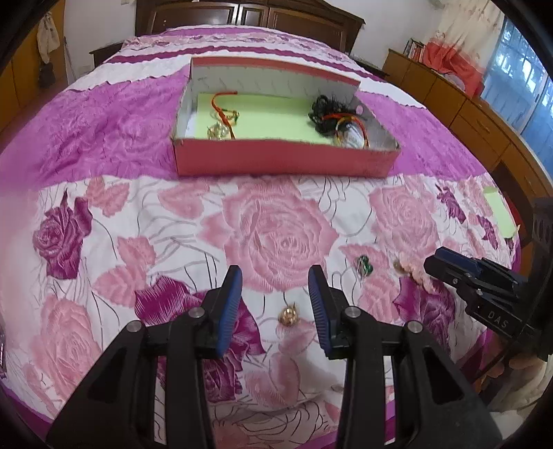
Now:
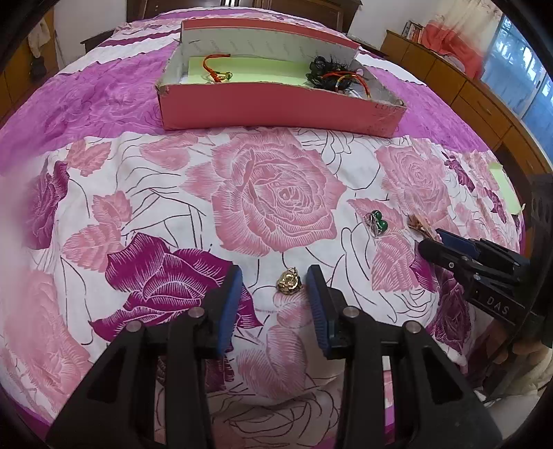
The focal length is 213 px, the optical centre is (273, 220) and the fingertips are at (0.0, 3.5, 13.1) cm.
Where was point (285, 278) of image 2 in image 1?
[285, 312]
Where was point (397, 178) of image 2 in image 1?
[387, 220]
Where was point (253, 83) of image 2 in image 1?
[259, 140]
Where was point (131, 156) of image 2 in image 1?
[151, 204]
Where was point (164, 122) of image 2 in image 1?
[178, 168]
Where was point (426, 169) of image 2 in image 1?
[417, 207]
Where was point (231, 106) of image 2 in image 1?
[239, 158]
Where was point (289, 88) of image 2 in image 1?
[291, 145]
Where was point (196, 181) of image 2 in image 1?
[210, 230]
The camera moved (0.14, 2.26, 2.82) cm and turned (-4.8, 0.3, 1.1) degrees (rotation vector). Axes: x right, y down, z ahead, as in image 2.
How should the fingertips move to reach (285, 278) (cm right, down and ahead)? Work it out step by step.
Match in image 1: (285, 312)
Lens distortion: too large to triangulate
Depth by eye ≈ 11.5 cm
Right of the camera = (x - centre x) * depth / focal length = (285 - 273) * 11.5 / 213 = 0.6 cm
Down from the camera = (y - centre y) * depth / focal length = (278 - 220) * 11.5 / 213 = 3.1 cm
Offset = (right, down, depth) - fingertips = (0.6, 3.1, 11.5) - (0.0, 3.5, 13.1) = (0.6, -0.4, -1.6) cm
Between the fingers? yes
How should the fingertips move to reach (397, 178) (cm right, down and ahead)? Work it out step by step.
Match in image 1: (387, 220)
Lens distortion: too large to triangulate
Depth by eye ≈ 18.7 cm
Right of the camera ≈ 12.6 cm
Down from the camera ≈ -4.3 cm
Offset = (right, down, depth) - fingertips = (12.6, -4.3, 18.7) - (0.0, 3.5, 13.1) = (12.6, -7.8, 5.6) cm
Between the fingers? no
